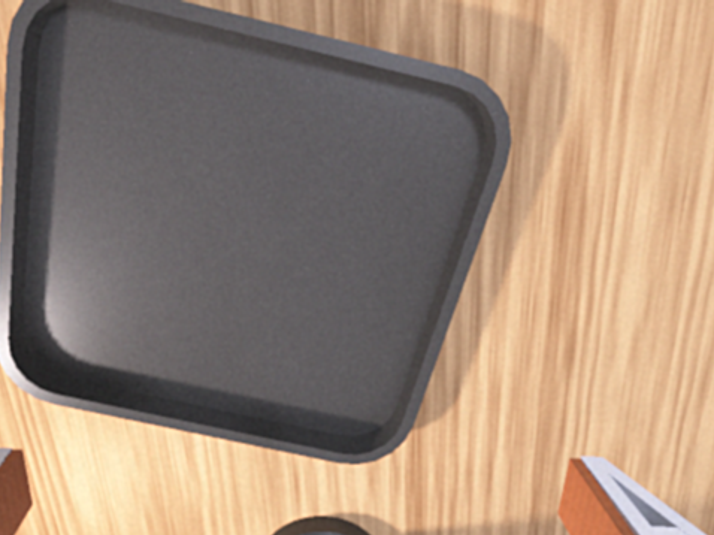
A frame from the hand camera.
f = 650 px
How much reach is still needed along the approach axis to get level with the tray at [235, 223]? Roughly is fine. 273 mm.
Work out how far left or right the tray at [235, 223] is from the claw. Roughly is fine. Left 35 mm.
Which way should I jog the tool to line it up with the spot at pixel [460, 18], left or right? Right.
Find the gripper-frame vertical offset from the pointing axis to the spot at pixel [426, 8]. Roughly is fine. Up 90 mm.
how much distance between gripper fingers and the spot at pixel [393, 11]
Roughly is fine. 293 mm.
